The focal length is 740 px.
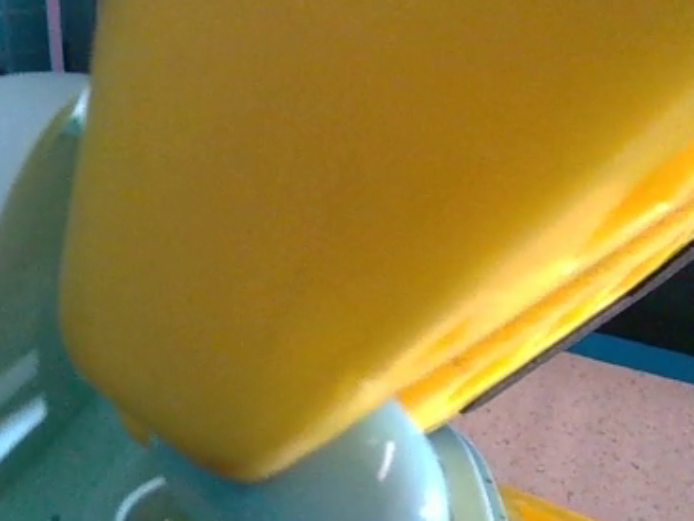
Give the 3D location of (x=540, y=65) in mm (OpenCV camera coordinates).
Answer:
(8, -8, 30)

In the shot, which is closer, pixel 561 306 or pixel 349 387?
pixel 349 387

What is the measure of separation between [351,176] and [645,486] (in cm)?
49.0

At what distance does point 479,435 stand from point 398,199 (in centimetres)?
48.8

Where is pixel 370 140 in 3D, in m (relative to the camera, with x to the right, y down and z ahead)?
(0.001, -0.005, 0.033)

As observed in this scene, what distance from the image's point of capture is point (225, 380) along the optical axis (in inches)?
1.46

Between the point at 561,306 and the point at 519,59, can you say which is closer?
the point at 519,59

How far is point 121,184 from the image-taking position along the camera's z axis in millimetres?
36

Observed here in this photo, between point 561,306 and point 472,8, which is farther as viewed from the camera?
point 561,306

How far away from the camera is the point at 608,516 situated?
1.434 ft

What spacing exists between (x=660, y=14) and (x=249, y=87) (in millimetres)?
17

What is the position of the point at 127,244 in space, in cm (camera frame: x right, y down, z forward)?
(-1.1, -0.1, 3.7)

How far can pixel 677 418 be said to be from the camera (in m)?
0.54

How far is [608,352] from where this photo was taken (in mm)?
634

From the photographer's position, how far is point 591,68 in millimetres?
30

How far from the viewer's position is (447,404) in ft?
0.20

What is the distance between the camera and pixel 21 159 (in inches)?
1.68

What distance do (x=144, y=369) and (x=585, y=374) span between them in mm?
584

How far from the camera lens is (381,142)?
0.107ft
